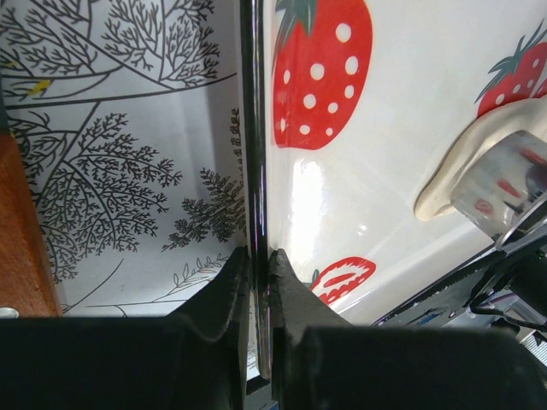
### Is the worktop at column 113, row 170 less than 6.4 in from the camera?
Yep.

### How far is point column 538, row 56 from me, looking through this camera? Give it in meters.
Roughly 0.179 m.

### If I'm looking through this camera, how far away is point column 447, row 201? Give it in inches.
Roughly 8.8 in.

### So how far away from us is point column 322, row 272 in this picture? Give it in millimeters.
Roughly 201 mm.

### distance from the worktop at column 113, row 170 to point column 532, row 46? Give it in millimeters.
Roughly 188 mm.

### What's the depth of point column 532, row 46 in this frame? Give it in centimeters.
Roughly 17.0 cm.

